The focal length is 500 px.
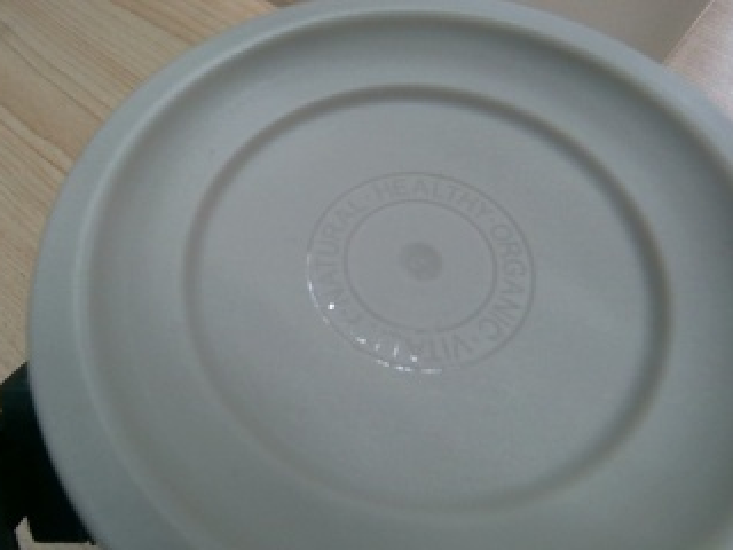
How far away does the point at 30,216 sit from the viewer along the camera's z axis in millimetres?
151

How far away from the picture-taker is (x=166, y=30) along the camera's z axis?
19.6 cm

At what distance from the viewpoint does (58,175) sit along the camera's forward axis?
15.9 centimetres

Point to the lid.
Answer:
[418,285]

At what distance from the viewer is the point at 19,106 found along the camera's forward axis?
17.3 cm

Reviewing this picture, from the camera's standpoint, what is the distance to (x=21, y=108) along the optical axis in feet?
0.57

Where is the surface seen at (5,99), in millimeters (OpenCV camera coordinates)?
(-133, -64, 175)

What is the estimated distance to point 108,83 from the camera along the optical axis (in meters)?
0.18

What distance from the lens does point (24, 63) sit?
0.606 ft

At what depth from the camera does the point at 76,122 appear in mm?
171

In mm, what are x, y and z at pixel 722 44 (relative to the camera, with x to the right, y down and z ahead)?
(140, -91, 203)
